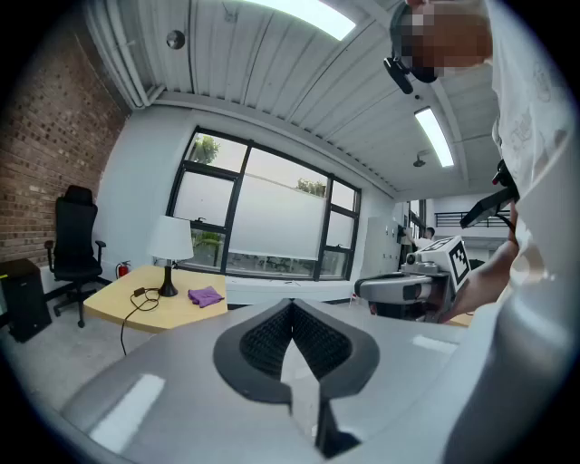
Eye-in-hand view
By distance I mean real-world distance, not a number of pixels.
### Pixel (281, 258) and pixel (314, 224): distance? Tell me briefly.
The distance of pixel (281, 258) from pixel (314, 224) is about 2.8 ft.

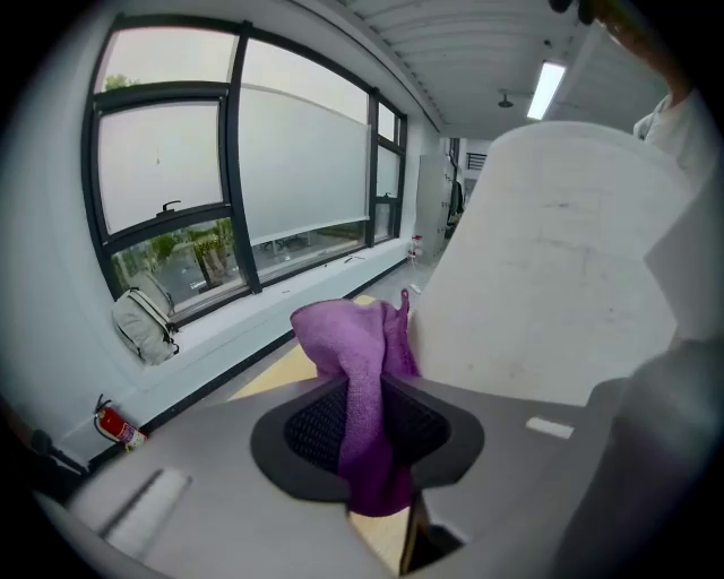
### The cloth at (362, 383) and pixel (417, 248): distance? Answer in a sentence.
The distance of the cloth at (362, 383) from pixel (417, 248) is about 9.8 ft.

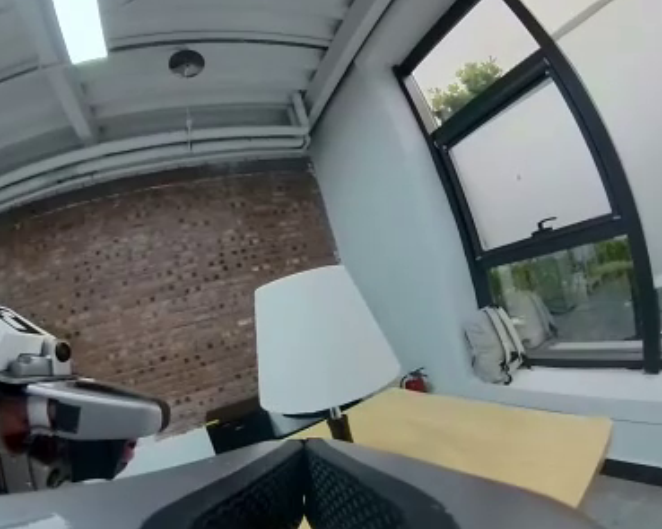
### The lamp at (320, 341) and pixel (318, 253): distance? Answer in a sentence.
The distance of the lamp at (320, 341) from pixel (318, 253) is about 7.2 ft.

